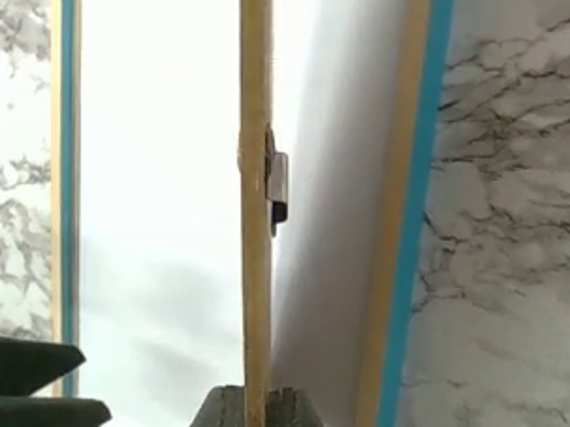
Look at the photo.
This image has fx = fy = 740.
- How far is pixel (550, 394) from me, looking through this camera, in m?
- around 0.35 m
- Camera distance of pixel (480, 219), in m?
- around 0.38 m
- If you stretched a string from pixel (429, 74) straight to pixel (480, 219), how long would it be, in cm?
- around 8 cm
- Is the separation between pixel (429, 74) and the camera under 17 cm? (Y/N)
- N
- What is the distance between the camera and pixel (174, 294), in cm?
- around 54 cm
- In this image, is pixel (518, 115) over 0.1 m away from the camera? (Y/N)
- Y
